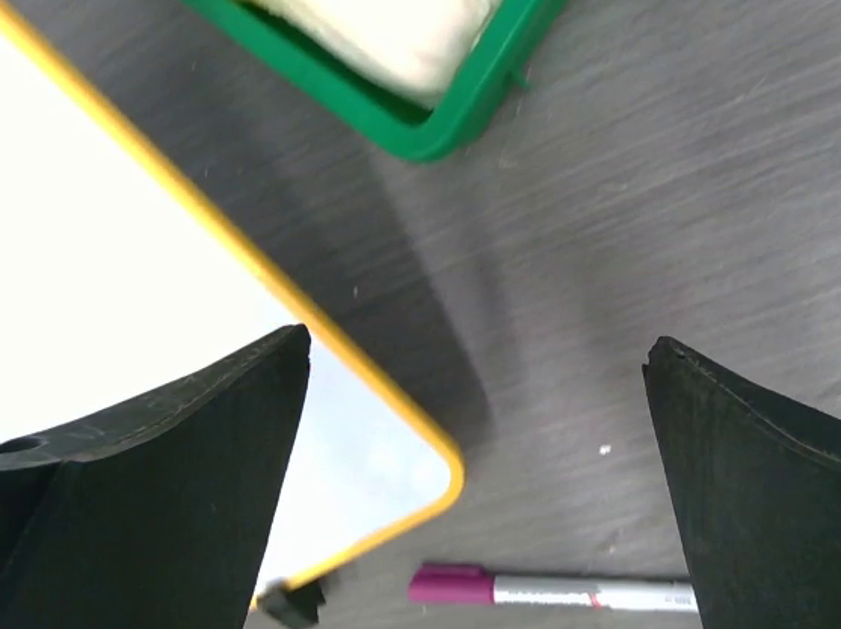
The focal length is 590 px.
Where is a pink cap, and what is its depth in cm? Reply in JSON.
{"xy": [438, 582], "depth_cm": 27.0}
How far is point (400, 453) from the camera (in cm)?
23.0
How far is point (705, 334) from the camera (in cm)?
24.0
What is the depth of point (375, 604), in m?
0.29
